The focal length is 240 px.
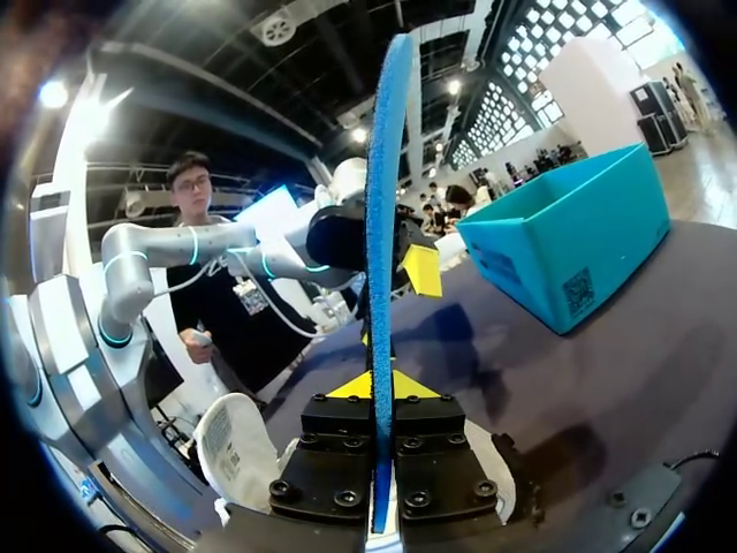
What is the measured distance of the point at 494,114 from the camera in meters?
5.701

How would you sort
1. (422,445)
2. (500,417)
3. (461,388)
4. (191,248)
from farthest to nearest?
1. (191,248)
2. (461,388)
3. (500,417)
4. (422,445)

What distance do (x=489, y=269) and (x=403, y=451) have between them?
1.403ft

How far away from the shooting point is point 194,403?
1826mm

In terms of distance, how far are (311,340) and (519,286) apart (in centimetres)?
86.1

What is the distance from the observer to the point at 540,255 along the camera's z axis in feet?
0.664

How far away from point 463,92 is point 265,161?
20.902 feet

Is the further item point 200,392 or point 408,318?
point 200,392

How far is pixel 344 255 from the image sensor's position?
267 mm

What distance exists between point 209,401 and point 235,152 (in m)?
5.393

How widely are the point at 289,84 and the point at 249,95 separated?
92.2 centimetres

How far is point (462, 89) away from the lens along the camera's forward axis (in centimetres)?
549.9

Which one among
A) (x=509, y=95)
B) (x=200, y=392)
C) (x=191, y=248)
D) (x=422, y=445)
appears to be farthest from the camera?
(x=509, y=95)

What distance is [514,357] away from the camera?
248 millimetres

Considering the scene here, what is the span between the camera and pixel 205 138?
3.434 meters

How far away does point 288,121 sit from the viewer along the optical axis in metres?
4.642

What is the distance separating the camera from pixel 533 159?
546.1 centimetres

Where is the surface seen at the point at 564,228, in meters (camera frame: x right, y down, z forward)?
(0.181, -0.055, 0.191)

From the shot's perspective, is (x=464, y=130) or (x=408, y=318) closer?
(x=408, y=318)

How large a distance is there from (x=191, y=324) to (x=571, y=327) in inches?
40.51

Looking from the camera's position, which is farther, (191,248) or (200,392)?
(200,392)

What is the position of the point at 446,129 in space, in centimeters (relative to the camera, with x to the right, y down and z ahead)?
(203.9, -510.8, 671.3)

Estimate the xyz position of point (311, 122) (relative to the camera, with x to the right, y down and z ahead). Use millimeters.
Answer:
(-1914, -4192, 5116)
